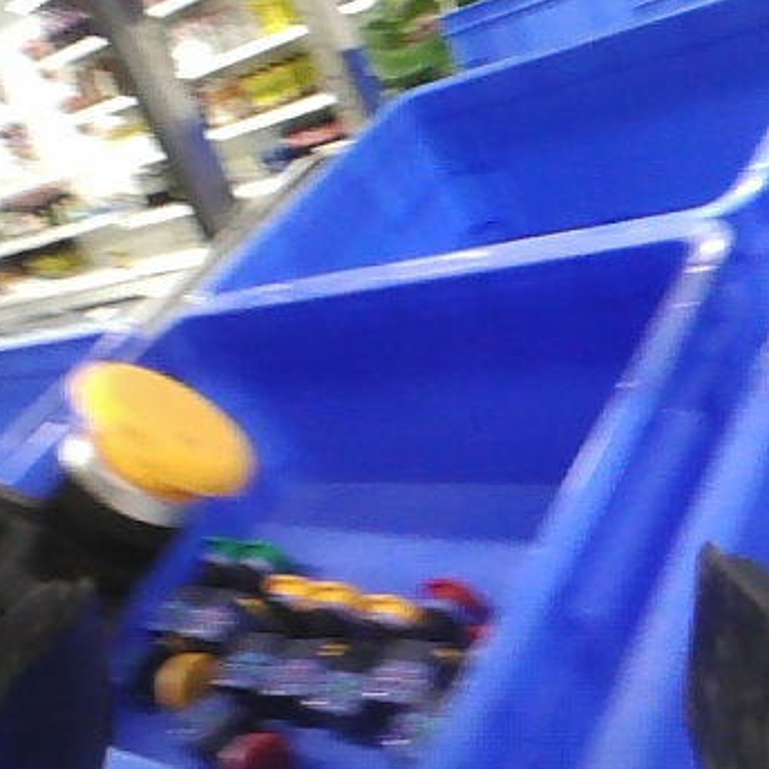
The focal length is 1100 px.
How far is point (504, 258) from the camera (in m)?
0.575
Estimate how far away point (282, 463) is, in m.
0.811
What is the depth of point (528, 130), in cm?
91.2
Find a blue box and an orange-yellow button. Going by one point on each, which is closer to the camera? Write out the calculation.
Blue box: pixel (754, 110), depth ≈ 79.3 cm
Orange-yellow button: pixel (164, 439), depth ≈ 21.2 cm
Compare the depths: 21.2 < 79.3
Closer to the camera: orange-yellow button
